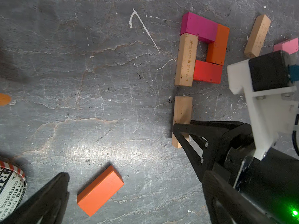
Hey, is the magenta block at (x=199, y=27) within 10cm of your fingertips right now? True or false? false
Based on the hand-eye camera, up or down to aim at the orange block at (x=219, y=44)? Nudge it up.
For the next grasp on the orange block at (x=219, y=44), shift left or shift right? My answer: right.
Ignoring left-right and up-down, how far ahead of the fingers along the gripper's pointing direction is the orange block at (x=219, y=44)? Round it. 20cm forward.
